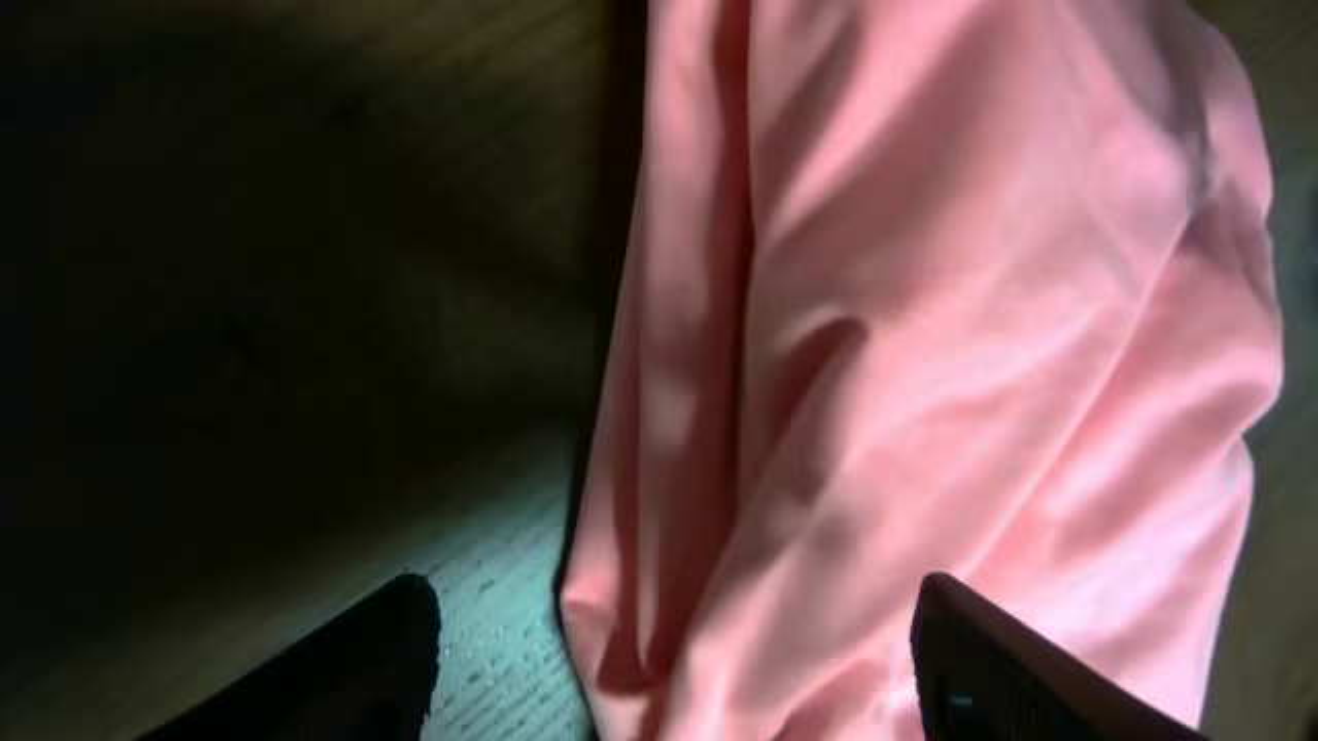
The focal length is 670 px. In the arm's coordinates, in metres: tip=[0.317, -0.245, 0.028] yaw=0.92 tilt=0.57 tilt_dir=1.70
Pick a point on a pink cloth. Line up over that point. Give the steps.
Pink cloth: pixel (944, 361)
Where the gripper would land: (583, 540)
Gap right in the picture ~ 0.053 m
Gap up in the picture ~ 0.036 m
Picture right, in the arm's axes = (cos(yaw), sin(yaw)) = (cos(0.92), sin(0.92)) = (0.606, 0.796)
Picture up, in the arm's axes = (-sin(yaw), cos(yaw)) = (-0.796, 0.606)
Move = gap right * picture right + gap up * picture up = 0.053 * (0.606, 0.796) + 0.036 * (-0.796, 0.606) = (0.003, 0.064) m
Goal = tip + move = (0.317, -0.245) + (0.003, 0.064) = (0.320, -0.181) m
Distance to move = sqrt(0.003**2 + 0.064**2) = 0.064 m
Already lined up (within 0.02 m)? 0.064 >= 0.02, so no
